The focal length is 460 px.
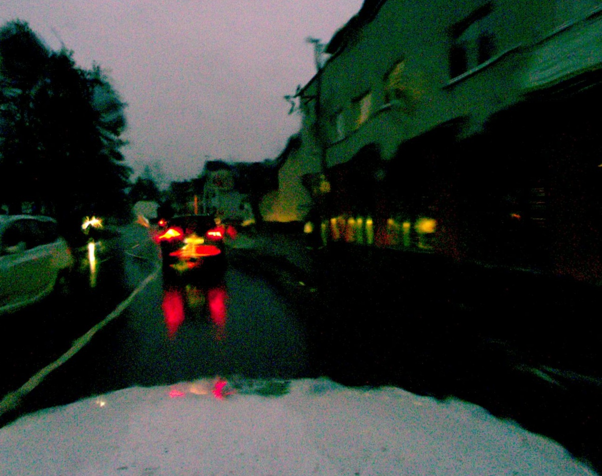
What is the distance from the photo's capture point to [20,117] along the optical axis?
1275 inches

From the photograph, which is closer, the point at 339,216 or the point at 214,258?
the point at 214,258

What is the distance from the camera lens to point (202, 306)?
1255 cm

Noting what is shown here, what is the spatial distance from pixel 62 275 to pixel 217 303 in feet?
17.5

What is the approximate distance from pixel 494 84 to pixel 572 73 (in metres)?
2.10

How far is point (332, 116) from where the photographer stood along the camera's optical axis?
69.1 feet

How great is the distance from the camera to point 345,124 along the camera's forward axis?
19.0 metres

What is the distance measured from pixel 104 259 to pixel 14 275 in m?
11.5

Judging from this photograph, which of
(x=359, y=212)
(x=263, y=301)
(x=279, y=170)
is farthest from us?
(x=279, y=170)

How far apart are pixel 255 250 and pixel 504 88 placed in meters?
10.9

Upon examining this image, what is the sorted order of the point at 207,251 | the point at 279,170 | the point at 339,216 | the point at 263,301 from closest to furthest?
the point at 263,301 → the point at 207,251 → the point at 339,216 → the point at 279,170

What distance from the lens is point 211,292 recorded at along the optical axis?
12560 millimetres

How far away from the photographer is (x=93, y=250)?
35030 mm

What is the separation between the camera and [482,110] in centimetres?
1047

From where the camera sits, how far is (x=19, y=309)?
6.05 metres

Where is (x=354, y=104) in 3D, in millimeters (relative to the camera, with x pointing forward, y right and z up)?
(18224, 2062, 5231)

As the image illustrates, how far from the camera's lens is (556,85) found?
27.8 ft

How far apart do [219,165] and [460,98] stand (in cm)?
4179

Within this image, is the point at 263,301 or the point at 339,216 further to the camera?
the point at 339,216

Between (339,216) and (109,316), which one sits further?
(339,216)

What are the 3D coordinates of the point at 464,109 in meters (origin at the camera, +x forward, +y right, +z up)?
(11.14, 3.81, 3.01)

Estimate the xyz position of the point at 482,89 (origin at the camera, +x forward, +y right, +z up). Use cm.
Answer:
(1042, 394, 324)

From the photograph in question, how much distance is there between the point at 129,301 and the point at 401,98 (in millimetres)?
10260
